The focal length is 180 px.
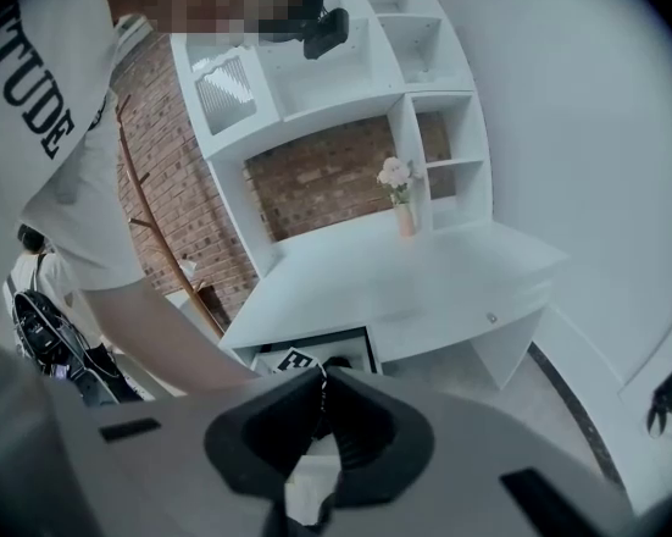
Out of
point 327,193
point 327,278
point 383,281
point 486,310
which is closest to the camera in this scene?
point 486,310

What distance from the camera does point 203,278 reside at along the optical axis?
1072 mm

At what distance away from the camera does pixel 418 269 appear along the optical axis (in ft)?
1.708

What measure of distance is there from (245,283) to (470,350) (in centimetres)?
120.8

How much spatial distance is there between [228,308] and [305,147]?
3.732ft

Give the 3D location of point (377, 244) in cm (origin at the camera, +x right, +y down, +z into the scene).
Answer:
(16.6, -9.6, 73.3)

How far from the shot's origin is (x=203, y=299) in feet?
3.760

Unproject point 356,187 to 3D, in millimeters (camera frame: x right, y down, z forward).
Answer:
(105, -403, 883)

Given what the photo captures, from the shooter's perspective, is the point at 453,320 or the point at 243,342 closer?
the point at 453,320

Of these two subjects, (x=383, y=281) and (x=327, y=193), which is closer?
(x=383, y=281)

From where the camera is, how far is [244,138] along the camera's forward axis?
0.500 m

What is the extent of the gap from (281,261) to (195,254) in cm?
65.6

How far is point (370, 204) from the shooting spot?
0.922 meters

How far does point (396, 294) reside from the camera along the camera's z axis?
1.480 feet

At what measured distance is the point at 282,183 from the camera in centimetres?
85.8

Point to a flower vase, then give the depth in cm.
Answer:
[398,197], 65.2 cm

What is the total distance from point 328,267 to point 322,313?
0.786ft

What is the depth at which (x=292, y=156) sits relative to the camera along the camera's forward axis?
2.641 feet
